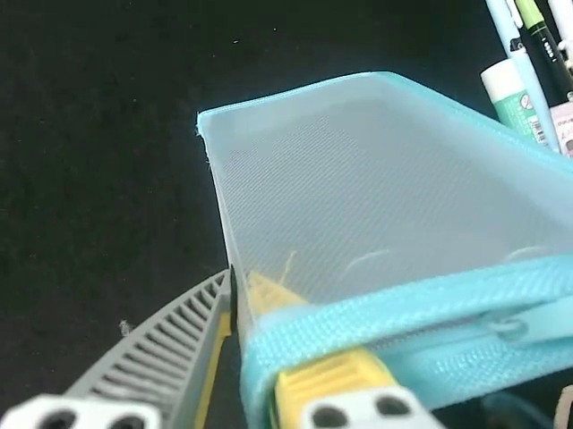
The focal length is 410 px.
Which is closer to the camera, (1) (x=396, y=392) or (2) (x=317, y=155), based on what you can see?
(1) (x=396, y=392)

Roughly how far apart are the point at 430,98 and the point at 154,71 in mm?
183

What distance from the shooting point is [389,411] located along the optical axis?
0.242ft

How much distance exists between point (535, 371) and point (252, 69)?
23.8 cm

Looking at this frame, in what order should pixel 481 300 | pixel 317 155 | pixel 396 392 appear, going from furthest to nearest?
pixel 317 155 → pixel 481 300 → pixel 396 392

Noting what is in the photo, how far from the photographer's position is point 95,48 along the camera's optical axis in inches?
11.30

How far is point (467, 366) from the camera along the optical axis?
107mm

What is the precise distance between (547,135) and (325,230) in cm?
17.5

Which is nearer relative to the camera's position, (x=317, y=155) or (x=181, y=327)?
(x=181, y=327)

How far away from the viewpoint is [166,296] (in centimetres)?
27.6

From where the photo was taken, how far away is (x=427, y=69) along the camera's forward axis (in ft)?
0.910

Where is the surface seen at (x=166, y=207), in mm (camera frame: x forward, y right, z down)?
(279, -75, -1)

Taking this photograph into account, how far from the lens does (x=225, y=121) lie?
26.0 centimetres

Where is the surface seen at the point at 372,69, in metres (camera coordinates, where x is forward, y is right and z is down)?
(0.279, 0.066, -0.095)

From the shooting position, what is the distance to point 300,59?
0.917 feet

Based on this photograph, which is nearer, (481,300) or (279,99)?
(481,300)

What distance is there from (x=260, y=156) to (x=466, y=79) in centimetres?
15.3

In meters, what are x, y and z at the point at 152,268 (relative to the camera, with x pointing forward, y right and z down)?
(0.277, -0.084, 0.041)

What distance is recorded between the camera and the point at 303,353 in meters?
0.093

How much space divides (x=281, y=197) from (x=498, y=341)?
12.6cm

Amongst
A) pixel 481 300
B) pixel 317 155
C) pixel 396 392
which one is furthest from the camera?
pixel 317 155

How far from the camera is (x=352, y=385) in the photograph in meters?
0.084

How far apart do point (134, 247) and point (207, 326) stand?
19.3 centimetres
